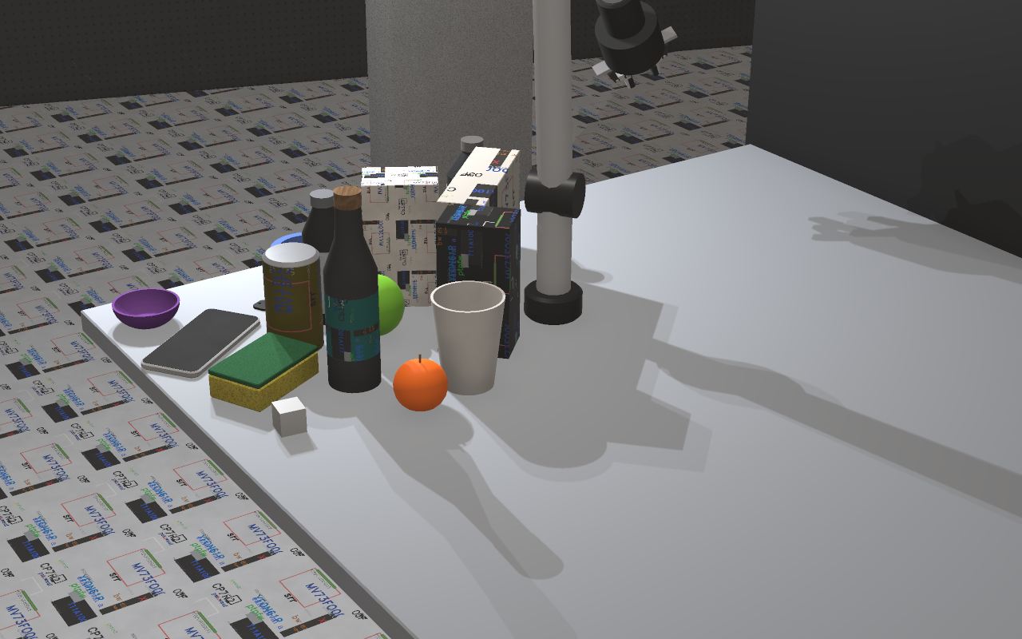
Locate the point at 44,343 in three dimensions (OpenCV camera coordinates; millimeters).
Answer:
(-1049, 55, 3645)

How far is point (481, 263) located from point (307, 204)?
262.3cm

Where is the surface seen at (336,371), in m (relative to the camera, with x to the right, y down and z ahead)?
(-0.195, 0.058, 1.812)

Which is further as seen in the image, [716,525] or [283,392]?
[283,392]

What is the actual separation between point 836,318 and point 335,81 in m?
3.622

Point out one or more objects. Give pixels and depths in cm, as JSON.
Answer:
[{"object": "box", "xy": [402, 227], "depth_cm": 197.3}, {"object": "sponge", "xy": [263, 371], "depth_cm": 178.7}]

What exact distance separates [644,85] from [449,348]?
3.712 meters

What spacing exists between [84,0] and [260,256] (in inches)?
58.04

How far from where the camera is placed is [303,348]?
183.8cm

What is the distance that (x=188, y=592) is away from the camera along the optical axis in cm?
279.5

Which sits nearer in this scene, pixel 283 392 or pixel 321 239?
pixel 283 392

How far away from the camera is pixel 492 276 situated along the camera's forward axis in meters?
1.852

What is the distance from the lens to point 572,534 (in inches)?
61.52

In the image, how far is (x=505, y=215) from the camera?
73.12 inches

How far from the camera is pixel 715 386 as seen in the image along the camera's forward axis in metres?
1.837

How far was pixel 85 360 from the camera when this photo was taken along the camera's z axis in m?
3.573

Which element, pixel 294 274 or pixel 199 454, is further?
pixel 199 454

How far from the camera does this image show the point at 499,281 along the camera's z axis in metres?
1.853
